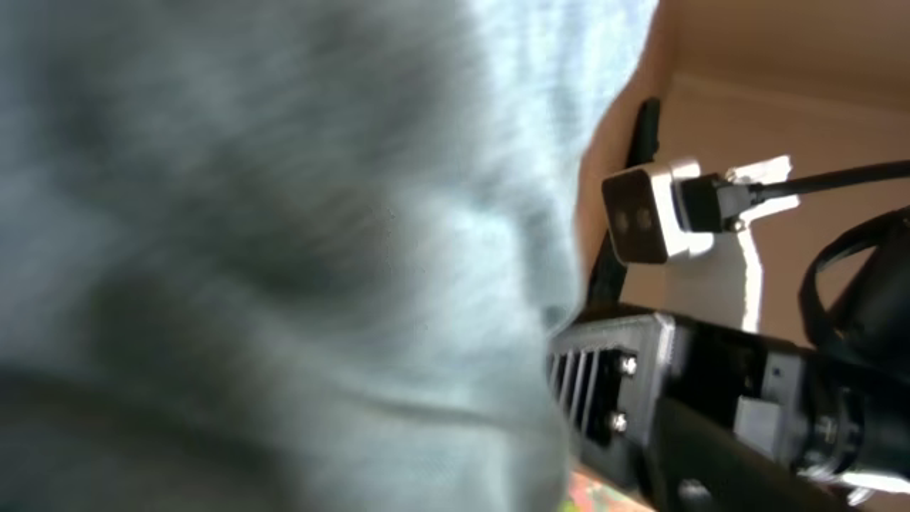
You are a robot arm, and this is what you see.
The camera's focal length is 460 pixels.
Input: Give me the in-plane correction for aiming the gripper at the cloth seen at (292, 279).
(A) 2.9 centimeters to the right and 3.1 centimeters up (B) 2.9 centimeters to the left and 3.1 centimeters up (C) 2.9 centimeters to the right and 3.1 centimeters down (D) 2.9 centimeters to the left and 3.1 centimeters down
Output: (B)
Input: How far into the scene is the cloth seen at (292, 279), counting from the camera?
(A) 17.1 centimeters (B) 8.5 centimeters
Output: (B)
